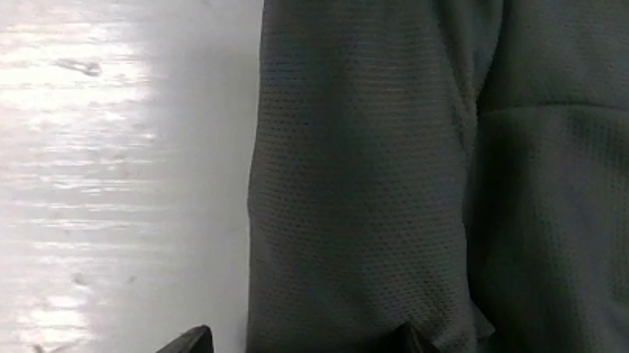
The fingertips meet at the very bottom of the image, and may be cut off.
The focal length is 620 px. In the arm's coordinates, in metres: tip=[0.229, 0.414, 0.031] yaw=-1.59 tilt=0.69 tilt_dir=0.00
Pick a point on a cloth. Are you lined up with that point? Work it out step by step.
Cloth: pixel (536, 117)
Where the gripper would land if lowered vertically: (303, 346)
Offset right in the picture ≈ 0.054 m
Offset up in the picture ≈ 0.054 m
Picture right, in the arm's axes = (cos(yaw), sin(yaw)) = (cos(-1.59), sin(-1.59)) = (-0.019, -1.000)
Picture up, in the arm's axes = (-sin(yaw), cos(yaw)) = (1.000, -0.019)
Move = offset right * picture right + offset up * picture up = 0.054 * (-0.019, -1.000) + 0.054 * (1.000, -0.019) = (0.053, -0.055) m
Target = tip + move = (0.229, 0.414) + (0.053, -0.055) = (0.282, 0.359) m
Length of the move = sqrt(0.053^2 + (-0.055)^2) = 0.076 m
Lined up (within 0.02 m)? 0.076 >= 0.02, so no
